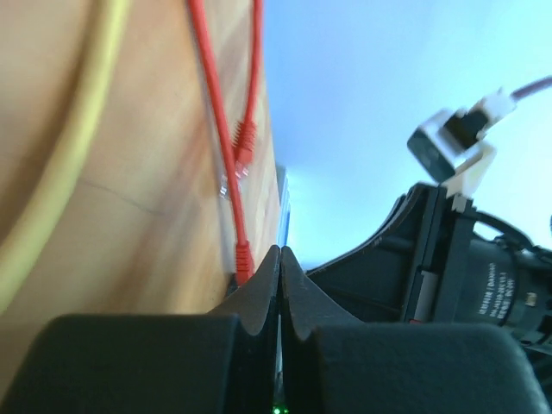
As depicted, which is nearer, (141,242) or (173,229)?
(141,242)

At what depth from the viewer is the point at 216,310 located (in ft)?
0.272

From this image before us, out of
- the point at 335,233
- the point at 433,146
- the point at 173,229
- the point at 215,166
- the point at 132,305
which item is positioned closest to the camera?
the point at 132,305

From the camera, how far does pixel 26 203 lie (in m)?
0.066

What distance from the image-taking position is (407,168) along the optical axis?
498mm

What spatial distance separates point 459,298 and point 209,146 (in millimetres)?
160

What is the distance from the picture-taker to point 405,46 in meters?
0.354

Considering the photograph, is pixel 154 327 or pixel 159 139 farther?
pixel 159 139

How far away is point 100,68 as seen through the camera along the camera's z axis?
85mm

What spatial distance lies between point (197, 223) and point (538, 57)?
1.355ft

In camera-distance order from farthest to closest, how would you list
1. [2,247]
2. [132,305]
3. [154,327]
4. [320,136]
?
[320,136], [132,305], [2,247], [154,327]

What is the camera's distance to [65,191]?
0.249ft

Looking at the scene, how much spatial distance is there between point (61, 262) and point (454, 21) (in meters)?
0.395

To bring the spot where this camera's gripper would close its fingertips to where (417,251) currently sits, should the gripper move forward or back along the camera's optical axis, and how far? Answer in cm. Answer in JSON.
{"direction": "forward", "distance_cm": 4.2}

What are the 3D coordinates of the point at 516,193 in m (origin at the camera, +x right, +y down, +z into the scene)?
(0.379, -0.026, 0.537)

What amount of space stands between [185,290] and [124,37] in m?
0.099

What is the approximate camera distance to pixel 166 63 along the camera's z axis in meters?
0.122

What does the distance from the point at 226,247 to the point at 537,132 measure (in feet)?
1.496

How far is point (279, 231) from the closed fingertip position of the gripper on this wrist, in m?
0.306

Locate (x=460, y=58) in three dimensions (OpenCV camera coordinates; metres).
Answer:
(0.194, -0.165, 0.362)

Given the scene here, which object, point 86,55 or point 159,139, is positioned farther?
point 159,139

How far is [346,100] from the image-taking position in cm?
41.0

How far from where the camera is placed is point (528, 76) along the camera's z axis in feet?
1.236

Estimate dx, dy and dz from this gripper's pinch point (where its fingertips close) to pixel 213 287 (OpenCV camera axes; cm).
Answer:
(-3.6, 2.2, 3.5)

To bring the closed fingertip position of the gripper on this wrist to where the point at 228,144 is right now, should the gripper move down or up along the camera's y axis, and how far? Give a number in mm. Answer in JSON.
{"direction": "up", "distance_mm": 55}

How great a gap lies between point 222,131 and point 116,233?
93 millimetres

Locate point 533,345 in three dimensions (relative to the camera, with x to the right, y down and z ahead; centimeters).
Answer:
(14.3, 7.8, 19.0)
